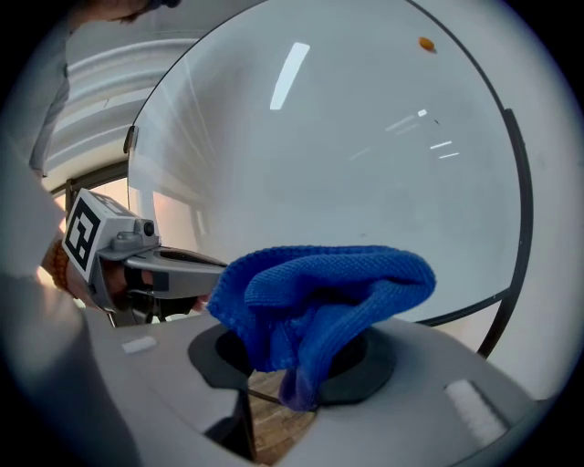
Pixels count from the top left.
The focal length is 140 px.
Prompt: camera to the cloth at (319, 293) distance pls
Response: 5.8 centimeters

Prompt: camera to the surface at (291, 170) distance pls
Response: 19.1 centimeters

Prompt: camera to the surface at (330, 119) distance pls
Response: 16.1 centimeters

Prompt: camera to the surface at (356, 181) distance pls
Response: 16.6 centimeters

